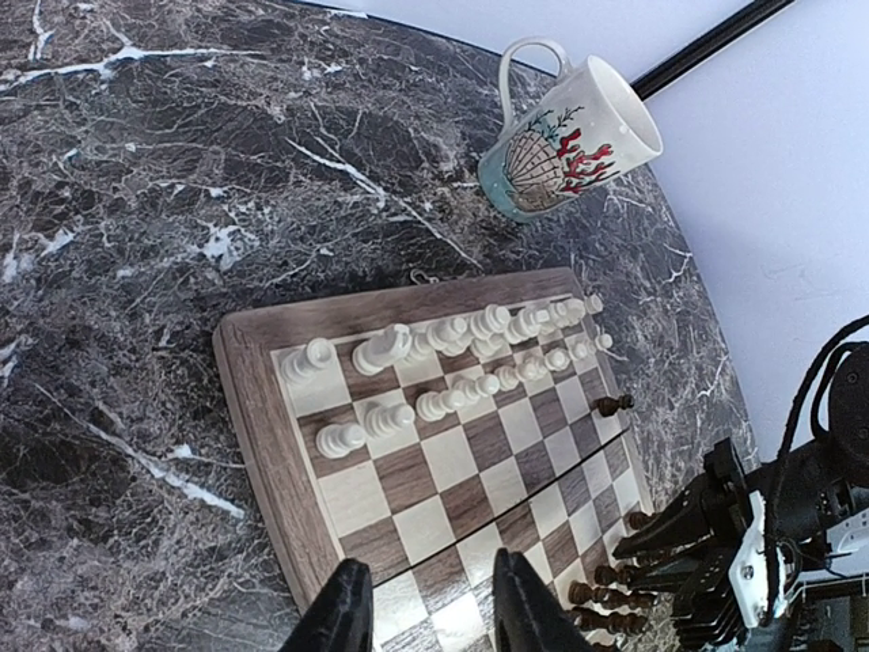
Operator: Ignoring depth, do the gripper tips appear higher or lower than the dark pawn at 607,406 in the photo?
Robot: Lower.
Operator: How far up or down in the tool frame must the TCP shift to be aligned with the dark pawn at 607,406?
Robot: Down by 10.3 cm.
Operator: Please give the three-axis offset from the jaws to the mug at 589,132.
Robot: Right by 11.4 cm, up by 9.3 cm, forward by 26.3 cm.
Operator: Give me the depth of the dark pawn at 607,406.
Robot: 33.3 cm.
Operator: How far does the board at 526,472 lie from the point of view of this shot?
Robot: 27.4 cm.
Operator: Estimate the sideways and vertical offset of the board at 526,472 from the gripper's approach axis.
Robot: Right by 6.0 cm, down by 10.6 cm.
